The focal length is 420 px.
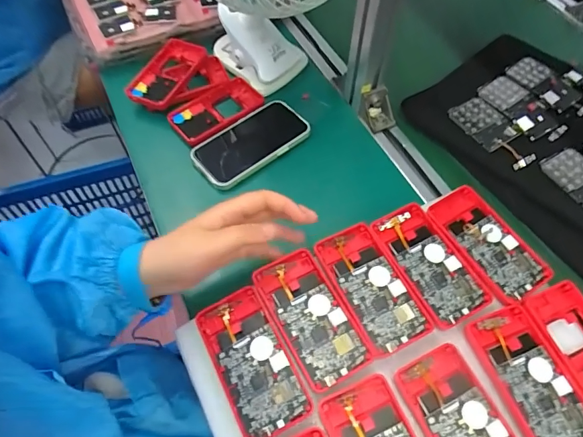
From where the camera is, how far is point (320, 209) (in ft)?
1.815

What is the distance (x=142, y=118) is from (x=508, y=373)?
20.37 inches

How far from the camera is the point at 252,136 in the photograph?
2.172 feet

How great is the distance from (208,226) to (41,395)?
0.528 ft

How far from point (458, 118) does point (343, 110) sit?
0.152 m

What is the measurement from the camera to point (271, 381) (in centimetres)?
34.9

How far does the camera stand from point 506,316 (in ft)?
1.252

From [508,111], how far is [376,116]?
17.4 cm

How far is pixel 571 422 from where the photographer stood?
0.338 meters

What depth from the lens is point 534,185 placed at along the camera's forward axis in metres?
0.498

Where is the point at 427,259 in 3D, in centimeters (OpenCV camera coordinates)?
(13.4, 4.0, 41.2)

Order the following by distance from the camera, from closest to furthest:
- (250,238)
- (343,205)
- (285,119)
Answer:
(250,238) → (343,205) → (285,119)

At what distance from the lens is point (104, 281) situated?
0.349 metres

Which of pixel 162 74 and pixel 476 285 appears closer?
pixel 476 285

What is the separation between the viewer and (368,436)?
329mm

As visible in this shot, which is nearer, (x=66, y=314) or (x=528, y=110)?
(x=66, y=314)

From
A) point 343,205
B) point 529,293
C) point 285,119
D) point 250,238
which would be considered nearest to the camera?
point 250,238

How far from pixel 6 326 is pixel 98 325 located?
0.221ft

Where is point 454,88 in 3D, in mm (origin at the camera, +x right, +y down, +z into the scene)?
(236, -187, 604)

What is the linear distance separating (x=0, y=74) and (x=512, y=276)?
96.5 cm

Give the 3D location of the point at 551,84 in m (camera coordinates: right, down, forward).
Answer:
(0.361, -0.186, 0.580)

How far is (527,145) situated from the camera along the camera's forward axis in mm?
524

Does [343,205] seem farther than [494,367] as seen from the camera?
Yes
